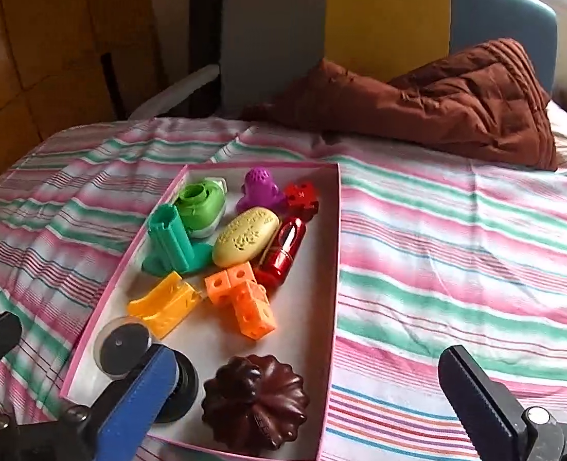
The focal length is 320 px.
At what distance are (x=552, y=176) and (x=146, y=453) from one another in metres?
0.601

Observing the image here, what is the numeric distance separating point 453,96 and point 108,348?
54.9 cm

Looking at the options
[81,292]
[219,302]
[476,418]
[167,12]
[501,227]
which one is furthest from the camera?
[167,12]

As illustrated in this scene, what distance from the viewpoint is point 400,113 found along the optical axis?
0.395 meters

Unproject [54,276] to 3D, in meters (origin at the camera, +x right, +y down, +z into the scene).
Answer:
(-0.273, 0.048, 0.300)

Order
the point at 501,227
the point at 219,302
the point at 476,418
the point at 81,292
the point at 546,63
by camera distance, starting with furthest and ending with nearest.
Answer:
the point at 546,63 → the point at 501,227 → the point at 81,292 → the point at 219,302 → the point at 476,418

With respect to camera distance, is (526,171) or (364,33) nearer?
(526,171)

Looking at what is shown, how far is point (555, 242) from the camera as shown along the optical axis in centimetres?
28.0

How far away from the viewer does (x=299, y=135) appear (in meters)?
0.472

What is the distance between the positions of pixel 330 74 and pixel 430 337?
35.8 centimetres

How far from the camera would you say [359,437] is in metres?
0.164

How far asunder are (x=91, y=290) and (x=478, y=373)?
328 mm

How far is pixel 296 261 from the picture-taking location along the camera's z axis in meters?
0.276

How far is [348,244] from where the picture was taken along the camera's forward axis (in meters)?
0.291

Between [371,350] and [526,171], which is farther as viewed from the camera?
[526,171]

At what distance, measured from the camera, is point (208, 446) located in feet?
0.540

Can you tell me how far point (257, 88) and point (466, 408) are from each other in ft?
3.579

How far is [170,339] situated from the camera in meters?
0.228

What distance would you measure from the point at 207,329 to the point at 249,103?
0.972 meters

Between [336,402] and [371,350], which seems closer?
[336,402]

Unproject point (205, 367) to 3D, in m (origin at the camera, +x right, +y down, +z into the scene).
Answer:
(-0.058, 0.098, 0.209)

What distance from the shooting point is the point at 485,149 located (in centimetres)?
38.9

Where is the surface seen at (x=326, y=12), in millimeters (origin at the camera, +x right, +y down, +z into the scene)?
(115, -670, 791)
